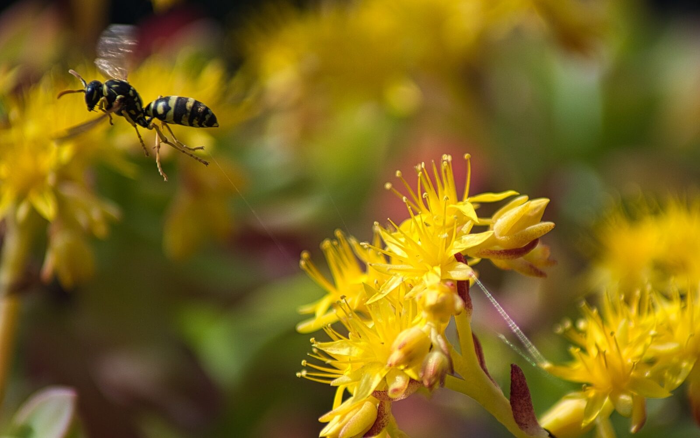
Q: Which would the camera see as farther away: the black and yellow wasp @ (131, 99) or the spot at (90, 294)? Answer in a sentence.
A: Of the two, the black and yellow wasp @ (131, 99) and the spot at (90, 294), the farther is the spot at (90, 294).
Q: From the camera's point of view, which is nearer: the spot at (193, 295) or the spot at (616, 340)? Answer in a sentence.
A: Comparing the spot at (193, 295) and the spot at (616, 340), the smaller distance from the camera belongs to the spot at (616, 340).
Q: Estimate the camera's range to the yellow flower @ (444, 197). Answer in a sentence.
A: By my estimate, the yellow flower @ (444, 197) is 0.075 m from the camera.
